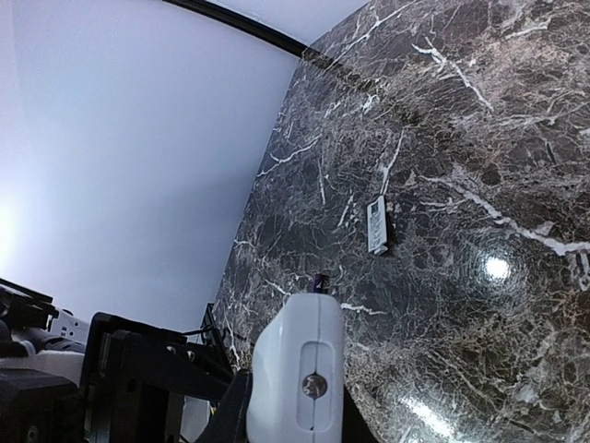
Judging from the image, how far is the surface at 173,64 from the surface at 317,65, in cm? Tell me briefly.
I get 35.2 cm.

please estimate depth for the surface at 317,65
Report lengths in cm. Tell me briefly.
Maybe 59.5 cm.

Which one is more distant from the lens: the surface at 40,253 or the surface at 401,115? Tell me briefly.
The more distant is the surface at 40,253.

The surface at 539,327 closer than 27 cm to the lens?
yes

distance from the surface at 40,253 to the surface at 489,243, in cm? Tell me briefly.
approx 86.7 cm

Tell me if the surface at 173,64 is nearer to the camera than 40 cm.
no

